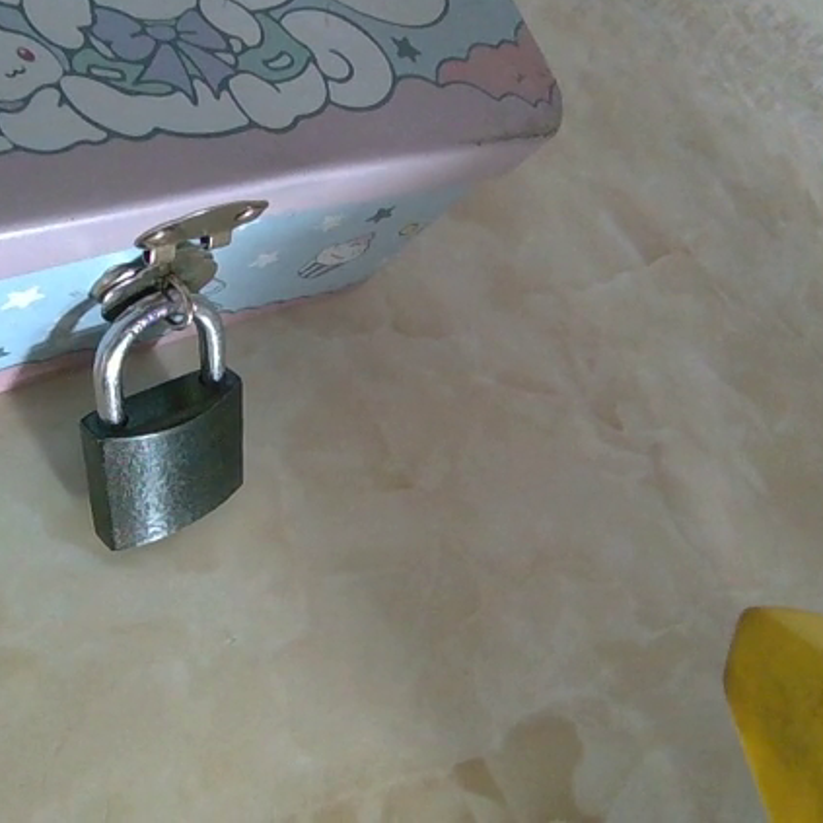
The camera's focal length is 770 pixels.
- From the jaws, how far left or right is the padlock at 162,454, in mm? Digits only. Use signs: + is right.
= -34
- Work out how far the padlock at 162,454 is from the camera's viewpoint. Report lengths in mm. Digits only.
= 142
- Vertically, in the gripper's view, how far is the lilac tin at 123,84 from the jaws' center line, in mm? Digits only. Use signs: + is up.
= +60
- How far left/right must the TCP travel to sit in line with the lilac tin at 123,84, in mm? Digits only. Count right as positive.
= -31
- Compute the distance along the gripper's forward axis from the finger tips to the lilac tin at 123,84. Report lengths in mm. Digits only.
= 43
